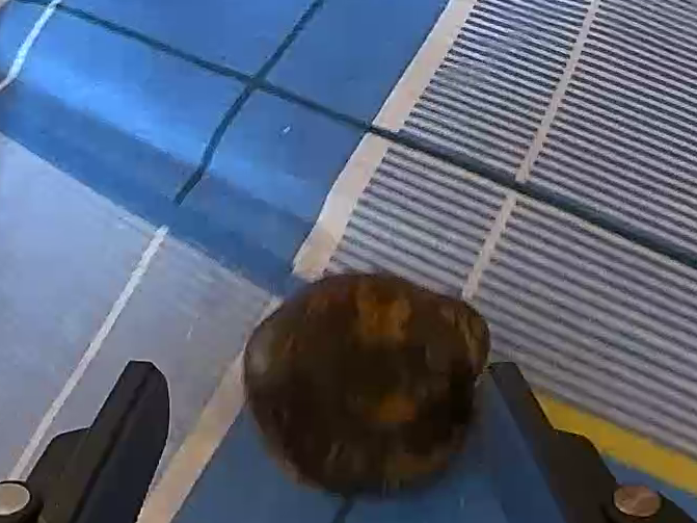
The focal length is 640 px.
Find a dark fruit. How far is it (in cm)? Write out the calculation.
Pixel: (368, 378)
Opposite edges: (319, 487), (400, 277)
Apparent size = √((400 - 319)² + (487 - 277)²) = 225 px
Real size ≈ 4.5 cm
Distance = focal length × real size / apparent size = 640 × 4.5 / 225 = 12.8 cm
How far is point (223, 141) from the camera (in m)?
0.178
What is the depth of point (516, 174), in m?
0.158
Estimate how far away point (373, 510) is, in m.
0.129
